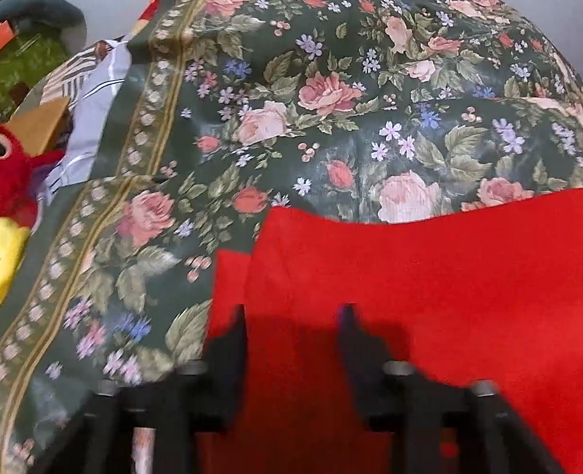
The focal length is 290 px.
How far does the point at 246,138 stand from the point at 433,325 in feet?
0.705

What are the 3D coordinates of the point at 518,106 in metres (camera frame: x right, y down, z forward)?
(0.175, -0.103, 0.158)

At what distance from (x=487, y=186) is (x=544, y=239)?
5.6 centimetres

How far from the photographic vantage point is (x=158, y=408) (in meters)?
0.062

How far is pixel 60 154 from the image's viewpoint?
31.5 cm

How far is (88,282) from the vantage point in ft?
0.543

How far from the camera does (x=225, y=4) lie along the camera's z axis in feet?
0.694

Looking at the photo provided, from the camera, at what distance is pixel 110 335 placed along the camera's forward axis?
5.91 inches

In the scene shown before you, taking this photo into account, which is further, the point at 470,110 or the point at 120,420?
the point at 470,110

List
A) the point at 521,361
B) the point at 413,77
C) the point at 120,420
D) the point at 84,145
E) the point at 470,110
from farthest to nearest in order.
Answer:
the point at 413,77 → the point at 84,145 → the point at 470,110 → the point at 521,361 → the point at 120,420

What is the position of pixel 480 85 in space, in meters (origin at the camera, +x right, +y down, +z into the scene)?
(0.191, -0.155, 0.220)

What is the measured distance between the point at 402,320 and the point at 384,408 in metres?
0.054

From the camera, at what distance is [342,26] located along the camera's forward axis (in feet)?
0.775

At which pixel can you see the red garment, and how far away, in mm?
[485, 295], 111 mm

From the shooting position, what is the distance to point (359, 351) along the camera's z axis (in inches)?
3.57

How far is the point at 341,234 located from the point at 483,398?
0.101m

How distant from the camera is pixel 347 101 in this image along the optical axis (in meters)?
0.260

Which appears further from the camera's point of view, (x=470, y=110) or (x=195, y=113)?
(x=195, y=113)

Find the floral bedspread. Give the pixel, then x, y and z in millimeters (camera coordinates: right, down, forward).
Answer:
[343, 91], at (52, -147, 264)
